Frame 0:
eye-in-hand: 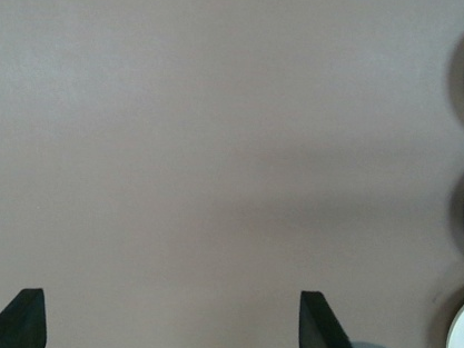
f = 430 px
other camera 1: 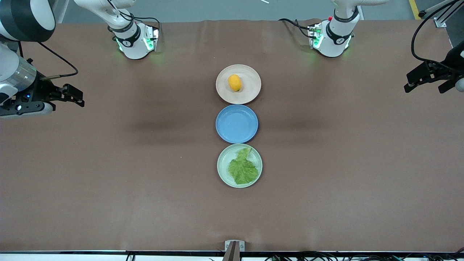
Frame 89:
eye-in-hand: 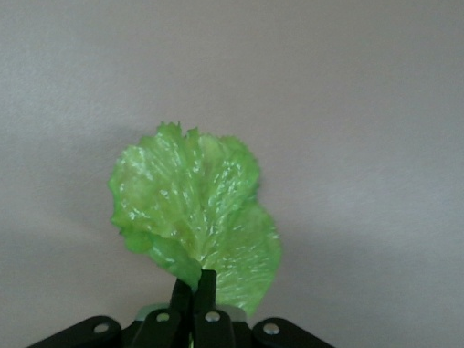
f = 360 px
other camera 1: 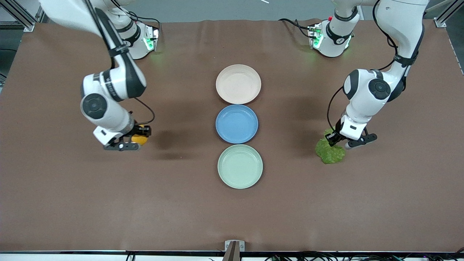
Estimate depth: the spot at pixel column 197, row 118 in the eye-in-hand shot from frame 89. 8.8 in.
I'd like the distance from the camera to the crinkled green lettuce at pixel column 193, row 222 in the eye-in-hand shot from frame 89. 6.0 in.
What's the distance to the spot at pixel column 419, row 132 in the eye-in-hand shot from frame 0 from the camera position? 25.6 in.
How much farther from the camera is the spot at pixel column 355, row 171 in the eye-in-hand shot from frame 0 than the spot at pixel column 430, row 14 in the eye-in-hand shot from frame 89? 15.7 in.
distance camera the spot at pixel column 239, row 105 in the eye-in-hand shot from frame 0 24.3 in.
